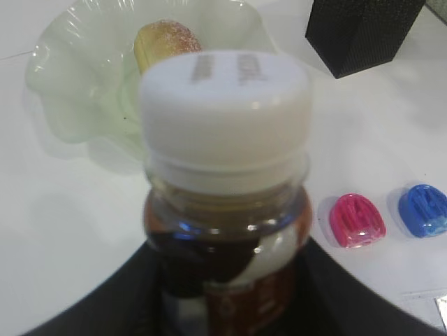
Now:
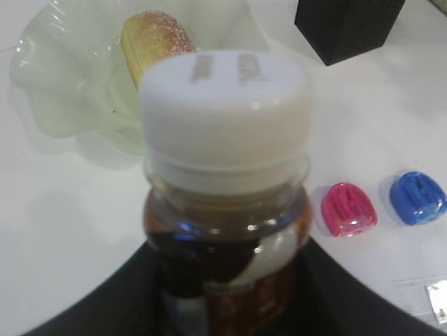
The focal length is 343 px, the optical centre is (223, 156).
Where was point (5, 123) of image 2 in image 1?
[17, 126]
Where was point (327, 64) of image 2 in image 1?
[336, 77]
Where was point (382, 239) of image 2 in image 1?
[390, 251]
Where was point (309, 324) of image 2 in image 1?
on the gripper
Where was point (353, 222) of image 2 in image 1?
[362, 233]
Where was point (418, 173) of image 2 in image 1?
[427, 186]
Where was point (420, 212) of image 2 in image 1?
[429, 225]
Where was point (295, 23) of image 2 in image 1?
[305, 36]
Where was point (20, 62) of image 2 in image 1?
[35, 67]
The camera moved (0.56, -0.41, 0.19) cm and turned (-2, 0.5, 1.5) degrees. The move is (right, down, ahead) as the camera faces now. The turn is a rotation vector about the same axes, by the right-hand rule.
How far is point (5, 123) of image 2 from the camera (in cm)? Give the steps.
Same point in image 1: (17, 126)
Lens distortion: small
With the camera's turn undone = (17, 126) rotated by (2, -0.5, -1.5) degrees = (11, 119)
Disparity in x = 11 - 5 = 6 px, too small to triangulate
Depth by eye ≈ 33.1 cm
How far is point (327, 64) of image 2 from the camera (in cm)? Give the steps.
Same point in image 1: (336, 77)
Lens distortion: small
With the camera's turn undone = (336, 77) rotated by (2, -0.5, -1.5) degrees = (331, 62)
Disparity in x = 331 - 327 = 4 px, too small to triangulate
Depth by eye ≈ 36.8 cm
